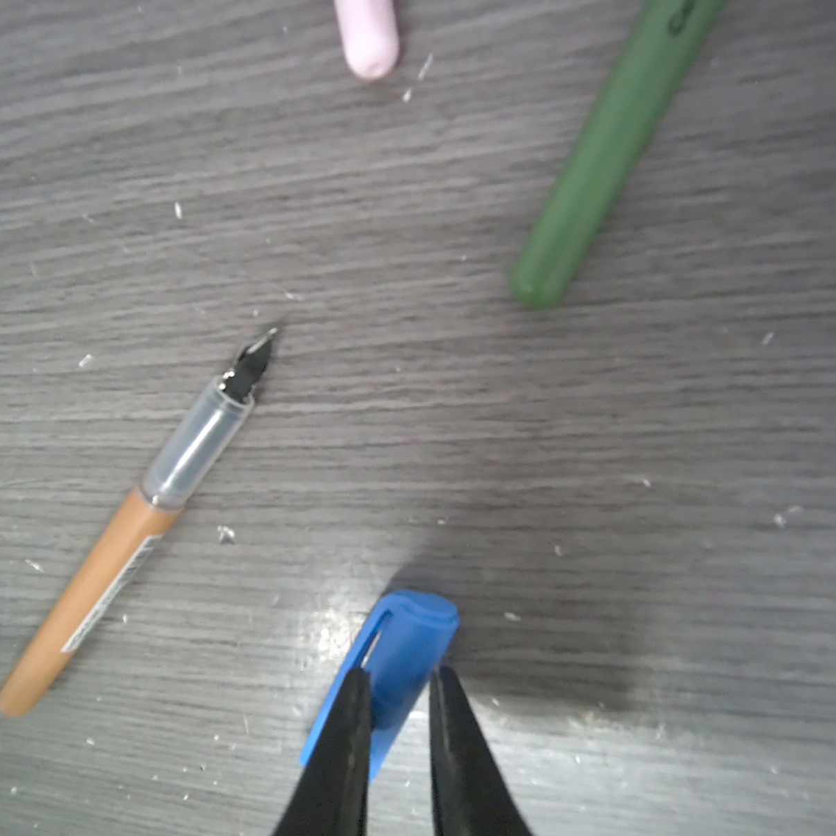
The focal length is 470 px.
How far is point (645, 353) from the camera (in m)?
0.09
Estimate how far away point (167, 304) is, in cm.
11.0
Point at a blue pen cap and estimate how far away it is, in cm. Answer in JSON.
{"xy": [412, 625], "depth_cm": 9.6}
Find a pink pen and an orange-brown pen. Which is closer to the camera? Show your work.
Pink pen: at (375, 42), depth: about 8.7 cm
Orange-brown pen: at (157, 500), depth: about 10.8 cm
Compare the depths: 8.7 < 10.8
Closer to the camera: pink pen
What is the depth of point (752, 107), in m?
0.08
